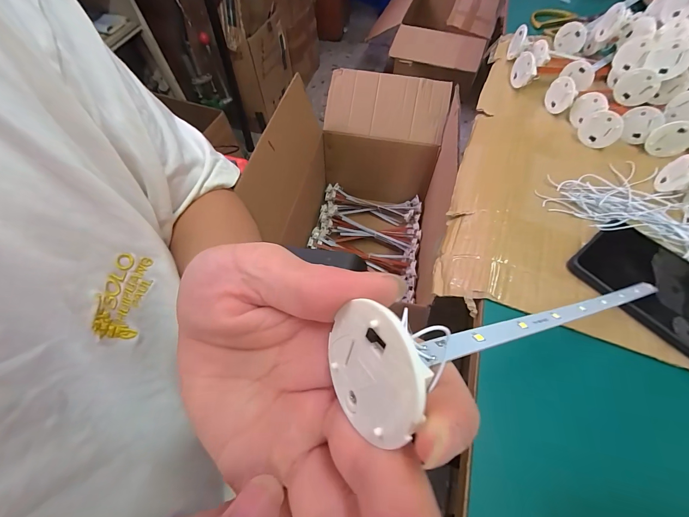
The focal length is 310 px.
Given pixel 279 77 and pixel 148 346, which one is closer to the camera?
pixel 148 346

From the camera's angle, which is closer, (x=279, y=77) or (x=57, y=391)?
(x=57, y=391)

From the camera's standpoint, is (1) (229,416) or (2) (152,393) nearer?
(1) (229,416)

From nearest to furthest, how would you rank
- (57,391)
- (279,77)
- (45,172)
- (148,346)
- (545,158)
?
(45,172) → (57,391) → (148,346) → (545,158) → (279,77)

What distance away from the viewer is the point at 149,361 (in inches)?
7.91

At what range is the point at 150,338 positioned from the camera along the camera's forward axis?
0.678ft

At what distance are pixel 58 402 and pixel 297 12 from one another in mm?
1626

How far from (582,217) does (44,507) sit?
1.467ft

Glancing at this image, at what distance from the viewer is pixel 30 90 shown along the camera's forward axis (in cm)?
14.4

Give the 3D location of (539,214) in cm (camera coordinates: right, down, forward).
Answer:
(19.3, -4.4, 30.3)

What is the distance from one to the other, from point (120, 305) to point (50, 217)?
6.0 centimetres

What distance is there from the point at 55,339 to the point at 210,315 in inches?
4.45

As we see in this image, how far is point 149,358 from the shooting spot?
0.201m

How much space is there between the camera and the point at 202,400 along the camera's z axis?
4.97 inches

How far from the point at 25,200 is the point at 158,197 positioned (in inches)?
3.60

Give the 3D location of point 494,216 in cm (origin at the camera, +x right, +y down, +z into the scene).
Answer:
(15.0, -4.2, 30.4)

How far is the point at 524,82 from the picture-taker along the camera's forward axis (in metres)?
0.391

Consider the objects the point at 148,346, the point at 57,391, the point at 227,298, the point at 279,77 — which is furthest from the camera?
the point at 279,77

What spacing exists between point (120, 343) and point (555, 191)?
15.57 inches

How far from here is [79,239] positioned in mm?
164

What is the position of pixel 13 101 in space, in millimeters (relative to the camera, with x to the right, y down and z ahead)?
(-149, -70, 137)

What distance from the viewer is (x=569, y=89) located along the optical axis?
0.357 m

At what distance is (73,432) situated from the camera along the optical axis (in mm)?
177
